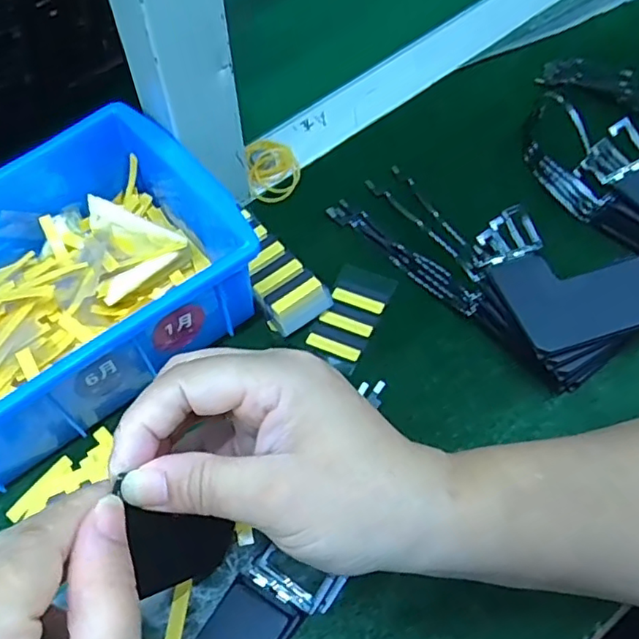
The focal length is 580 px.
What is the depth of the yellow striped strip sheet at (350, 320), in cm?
32.8
